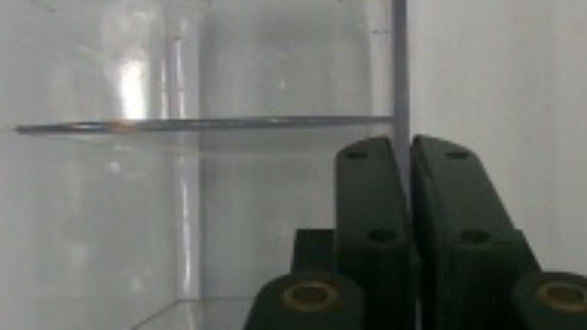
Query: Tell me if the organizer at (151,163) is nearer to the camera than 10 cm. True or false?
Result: False
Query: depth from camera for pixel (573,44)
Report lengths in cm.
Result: Around 19 cm
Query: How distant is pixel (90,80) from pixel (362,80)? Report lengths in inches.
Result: Around 3 in
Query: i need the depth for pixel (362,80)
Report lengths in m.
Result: Around 0.20 m
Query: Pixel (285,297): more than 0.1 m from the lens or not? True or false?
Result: False
